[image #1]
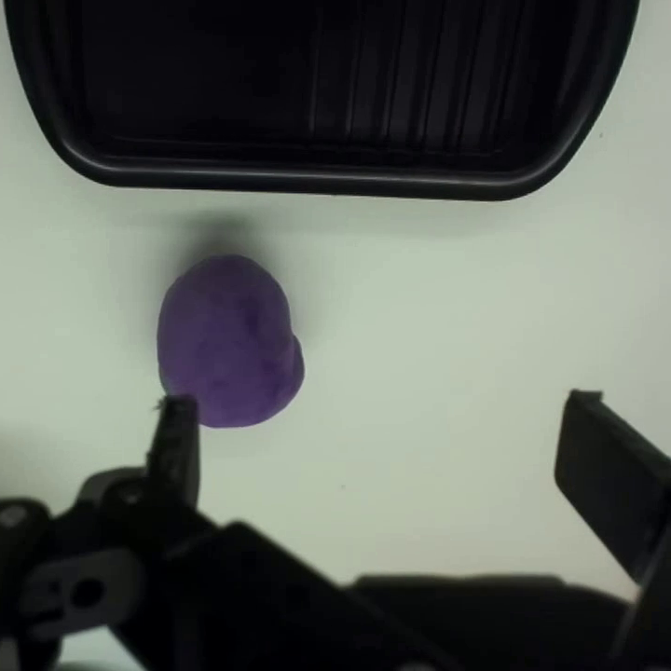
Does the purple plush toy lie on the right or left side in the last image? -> left
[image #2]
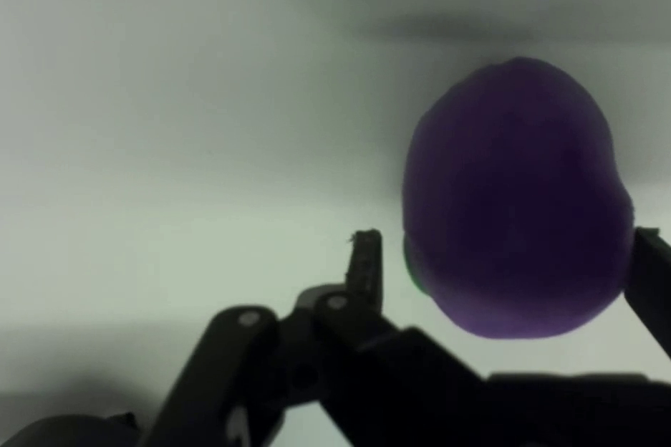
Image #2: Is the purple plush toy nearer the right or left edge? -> right
